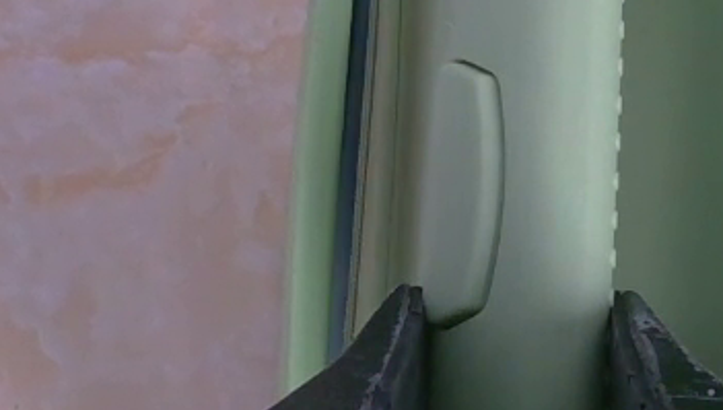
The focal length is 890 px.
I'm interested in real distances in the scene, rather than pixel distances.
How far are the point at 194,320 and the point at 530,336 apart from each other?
26.2 centimetres

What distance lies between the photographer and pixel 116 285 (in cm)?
36.2

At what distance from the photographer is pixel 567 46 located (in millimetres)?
127

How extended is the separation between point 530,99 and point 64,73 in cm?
27.4

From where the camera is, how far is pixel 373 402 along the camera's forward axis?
0.302 ft

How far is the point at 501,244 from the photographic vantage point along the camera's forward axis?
12.5 cm

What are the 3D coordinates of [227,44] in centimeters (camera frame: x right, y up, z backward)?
(-5.2, 6.5, -37.3)

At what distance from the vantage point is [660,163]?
0.469 feet

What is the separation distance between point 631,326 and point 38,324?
292mm

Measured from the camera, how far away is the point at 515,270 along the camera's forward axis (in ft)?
0.404

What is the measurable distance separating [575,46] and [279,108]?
257 millimetres

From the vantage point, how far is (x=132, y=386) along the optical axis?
363 mm

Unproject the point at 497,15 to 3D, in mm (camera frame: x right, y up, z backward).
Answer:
(21, 29, -134)

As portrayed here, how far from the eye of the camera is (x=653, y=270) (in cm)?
14.3

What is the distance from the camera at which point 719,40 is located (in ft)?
0.450

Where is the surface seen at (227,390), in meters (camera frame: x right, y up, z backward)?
(-0.051, -0.073, -0.368)

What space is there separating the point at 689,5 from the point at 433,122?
0.048 metres

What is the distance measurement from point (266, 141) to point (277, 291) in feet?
0.200
